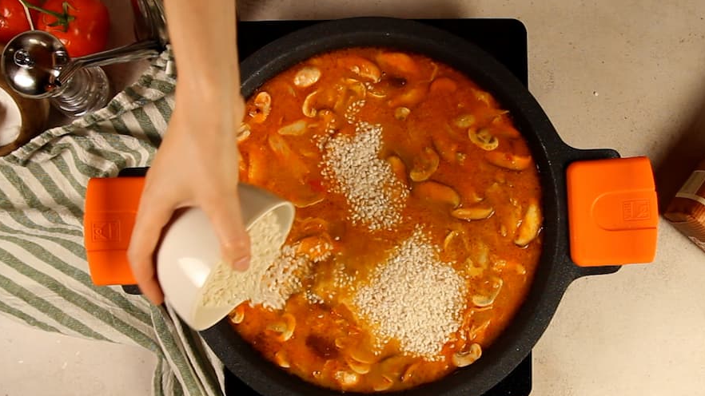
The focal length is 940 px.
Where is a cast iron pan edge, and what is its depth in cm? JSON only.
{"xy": [552, 231], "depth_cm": 79.1}
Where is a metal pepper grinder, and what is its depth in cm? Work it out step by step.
Position in the image: (63, 71)
Endpoints: (1, 69), (155, 55)
Apparent span = √((155 - 1)² + (69 - 55)²) = 155 px
True span ≈ 13.4 cm
Depth = focal length × true span / apparent span = 940 × 13.4 / 155 = 81.3 cm
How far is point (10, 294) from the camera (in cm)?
88.8
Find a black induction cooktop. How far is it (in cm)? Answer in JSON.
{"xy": [501, 50], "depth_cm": 86.3}
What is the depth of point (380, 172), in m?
0.793
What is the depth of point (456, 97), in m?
0.807
